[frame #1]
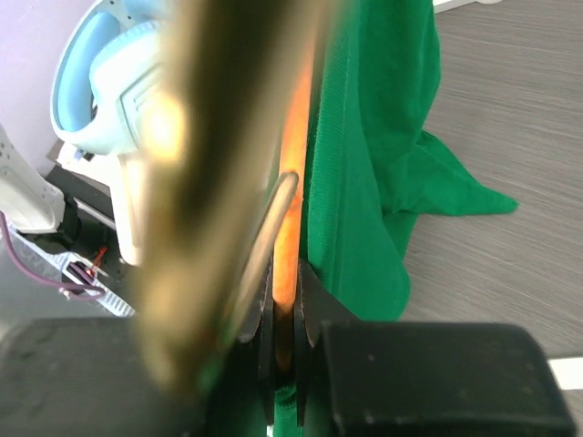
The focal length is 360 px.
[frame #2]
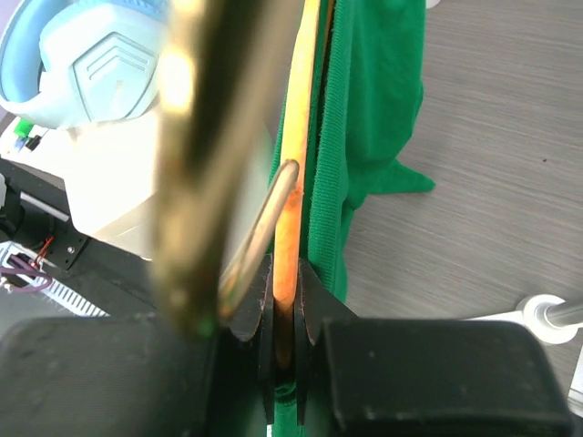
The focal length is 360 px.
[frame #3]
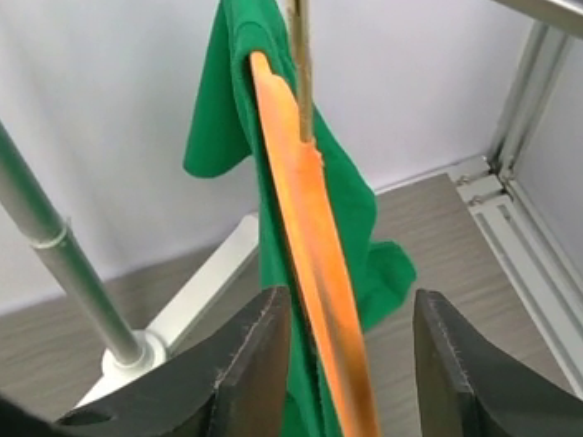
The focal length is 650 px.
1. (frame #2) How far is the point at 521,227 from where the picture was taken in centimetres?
48.0cm
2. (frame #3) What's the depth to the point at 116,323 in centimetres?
51.8cm
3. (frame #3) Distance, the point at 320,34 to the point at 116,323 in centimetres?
27.7cm
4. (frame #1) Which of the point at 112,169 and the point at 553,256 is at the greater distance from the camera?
the point at 553,256
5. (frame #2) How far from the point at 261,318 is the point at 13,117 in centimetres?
93.9cm
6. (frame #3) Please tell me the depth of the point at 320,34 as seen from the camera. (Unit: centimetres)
51.6cm
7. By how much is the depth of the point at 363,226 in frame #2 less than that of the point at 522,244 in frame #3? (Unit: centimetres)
16.7cm
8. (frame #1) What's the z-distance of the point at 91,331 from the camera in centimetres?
3.3cm
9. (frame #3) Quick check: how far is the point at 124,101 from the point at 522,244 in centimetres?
43.9cm
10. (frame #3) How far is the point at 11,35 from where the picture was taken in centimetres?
42.8cm
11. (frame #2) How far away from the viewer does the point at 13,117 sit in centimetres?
76.5cm
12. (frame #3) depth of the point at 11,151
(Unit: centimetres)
33.3cm
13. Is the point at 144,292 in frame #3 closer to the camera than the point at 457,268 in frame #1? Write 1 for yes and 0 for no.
0
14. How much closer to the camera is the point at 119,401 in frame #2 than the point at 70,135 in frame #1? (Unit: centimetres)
29.5cm
